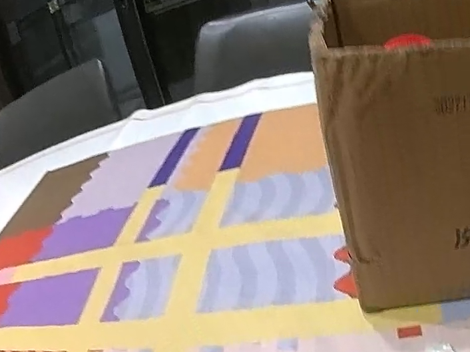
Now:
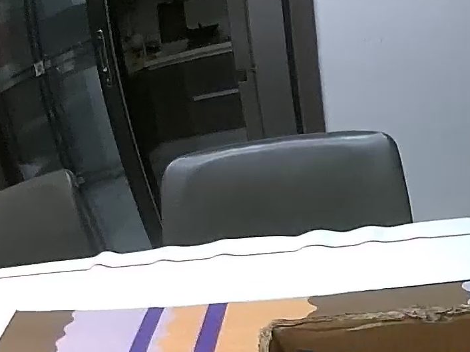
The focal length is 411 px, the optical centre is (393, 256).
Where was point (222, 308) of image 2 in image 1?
[258, 116]
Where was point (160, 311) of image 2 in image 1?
[197, 130]
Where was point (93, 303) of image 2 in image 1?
[128, 142]
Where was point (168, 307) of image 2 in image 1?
[204, 125]
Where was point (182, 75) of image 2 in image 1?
[188, 18]
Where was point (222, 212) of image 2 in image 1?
[253, 62]
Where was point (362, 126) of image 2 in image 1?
hidden
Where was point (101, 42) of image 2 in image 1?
out of view
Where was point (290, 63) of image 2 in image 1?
out of view
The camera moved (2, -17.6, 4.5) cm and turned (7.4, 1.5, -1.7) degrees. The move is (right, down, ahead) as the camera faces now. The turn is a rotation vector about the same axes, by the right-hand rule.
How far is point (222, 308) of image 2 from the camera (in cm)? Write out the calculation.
In image 1: (258, 116)
Lens distortion: too large to triangulate
Estimated depth ≈ 43.7 cm
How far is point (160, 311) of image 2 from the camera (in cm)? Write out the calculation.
In image 1: (197, 130)
Lens distortion: too large to triangulate
Estimated depth ≈ 43.2 cm
